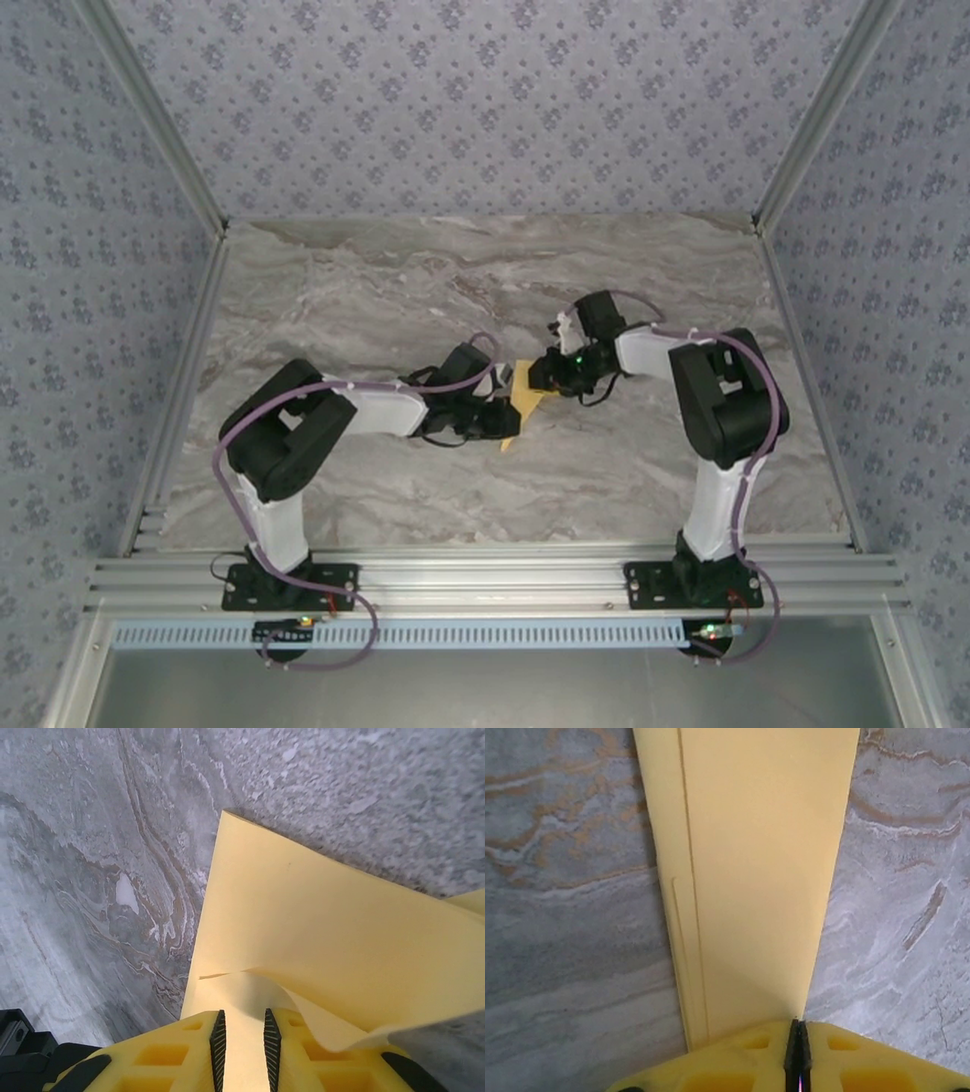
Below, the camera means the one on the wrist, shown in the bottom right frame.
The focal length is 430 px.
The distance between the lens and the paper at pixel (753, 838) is 0.08 meters.
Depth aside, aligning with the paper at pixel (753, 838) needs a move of 0.01 meters left and 0.04 meters up.
